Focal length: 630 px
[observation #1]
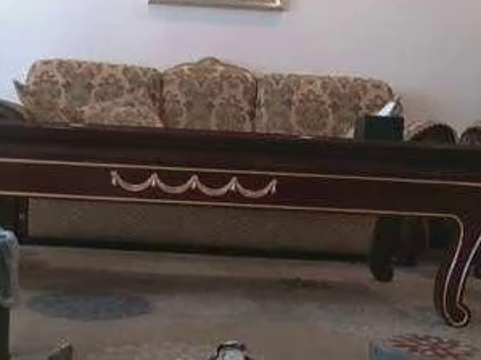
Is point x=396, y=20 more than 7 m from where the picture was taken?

No.

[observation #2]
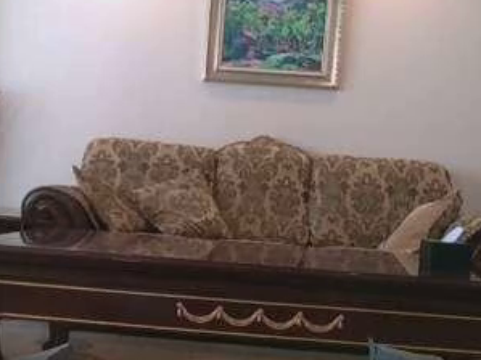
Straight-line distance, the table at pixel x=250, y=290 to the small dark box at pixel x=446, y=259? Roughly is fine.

About 0.6 m.

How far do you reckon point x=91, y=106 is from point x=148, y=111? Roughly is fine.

About 0.4 m.

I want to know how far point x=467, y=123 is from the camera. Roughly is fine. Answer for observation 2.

About 3.8 m.

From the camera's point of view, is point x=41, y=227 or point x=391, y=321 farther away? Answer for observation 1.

Point x=41, y=227.

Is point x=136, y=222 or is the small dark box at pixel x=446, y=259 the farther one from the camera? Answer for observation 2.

Point x=136, y=222.

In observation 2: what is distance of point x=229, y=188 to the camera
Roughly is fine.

About 3.5 m.

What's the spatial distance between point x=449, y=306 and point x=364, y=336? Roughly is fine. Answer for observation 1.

About 0.3 m.

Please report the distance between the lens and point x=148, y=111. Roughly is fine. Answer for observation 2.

About 3.8 m.

